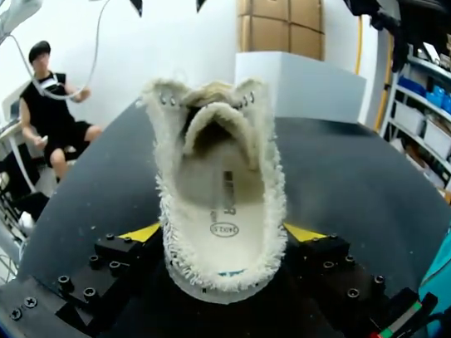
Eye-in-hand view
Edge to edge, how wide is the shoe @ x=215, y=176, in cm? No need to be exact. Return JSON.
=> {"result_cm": 7}
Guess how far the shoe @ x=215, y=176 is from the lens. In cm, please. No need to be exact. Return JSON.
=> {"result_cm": 14}
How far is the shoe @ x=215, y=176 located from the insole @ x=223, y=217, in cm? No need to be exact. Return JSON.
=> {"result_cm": 4}
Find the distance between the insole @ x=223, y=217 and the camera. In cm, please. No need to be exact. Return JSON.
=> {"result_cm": 11}
